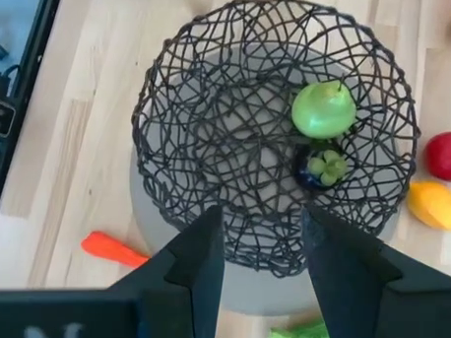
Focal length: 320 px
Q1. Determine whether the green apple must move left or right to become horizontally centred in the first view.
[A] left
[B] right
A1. [A] left

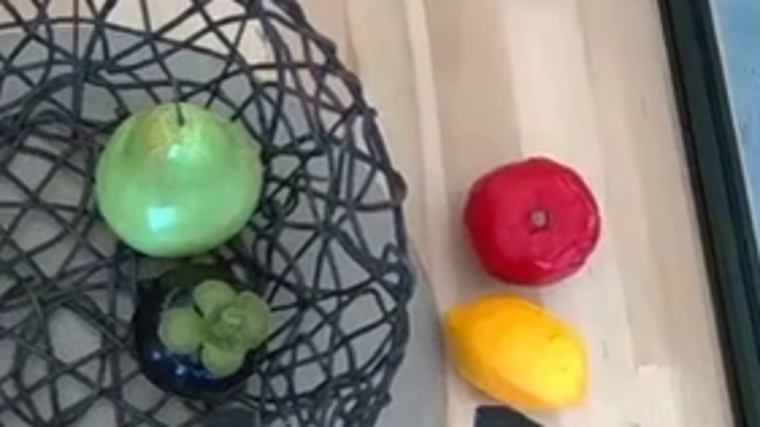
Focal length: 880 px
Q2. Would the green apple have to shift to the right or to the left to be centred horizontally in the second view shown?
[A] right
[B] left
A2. [A] right

